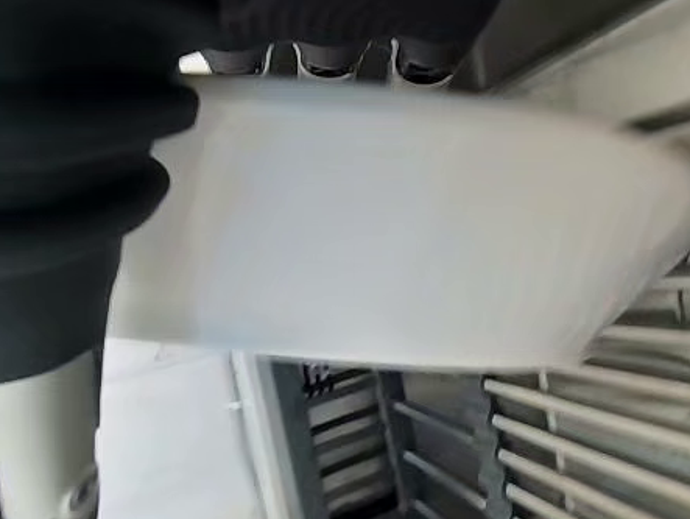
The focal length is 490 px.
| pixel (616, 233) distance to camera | 11.3 cm |
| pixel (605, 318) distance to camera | 12.6 cm |
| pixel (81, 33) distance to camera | 4.1 cm |
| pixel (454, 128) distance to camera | 9.7 cm |
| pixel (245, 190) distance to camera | 9.1 cm |
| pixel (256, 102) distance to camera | 8.3 cm |
